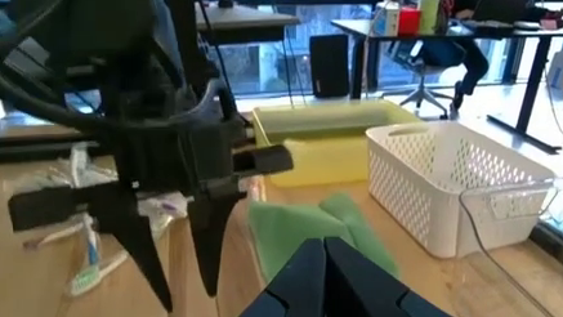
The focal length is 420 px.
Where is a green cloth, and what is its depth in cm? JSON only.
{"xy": [285, 224], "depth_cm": 46.6}
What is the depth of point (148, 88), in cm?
24.3
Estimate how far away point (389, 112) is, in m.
0.725
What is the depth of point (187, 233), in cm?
48.1
